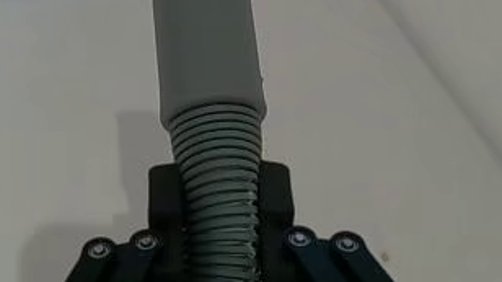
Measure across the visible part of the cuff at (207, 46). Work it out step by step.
True span ≈ 2.9 cm
Endpoints: (156, 52), (257, 42)
Span in pixels = sqrt((257 - 156)^2 + (52 - 42)^2) = 101 px
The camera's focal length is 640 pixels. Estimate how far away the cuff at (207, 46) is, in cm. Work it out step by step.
Distance = focal length * true span / span in pixels = 640 * 2.9 / 101 = 18.4 cm
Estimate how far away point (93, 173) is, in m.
0.298
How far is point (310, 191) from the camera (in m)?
0.363
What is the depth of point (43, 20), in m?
0.346
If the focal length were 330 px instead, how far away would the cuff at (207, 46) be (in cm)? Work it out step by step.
Distance = focal length * true span / span in pixels = 330 * 2.9 / 101 = 9.5 cm
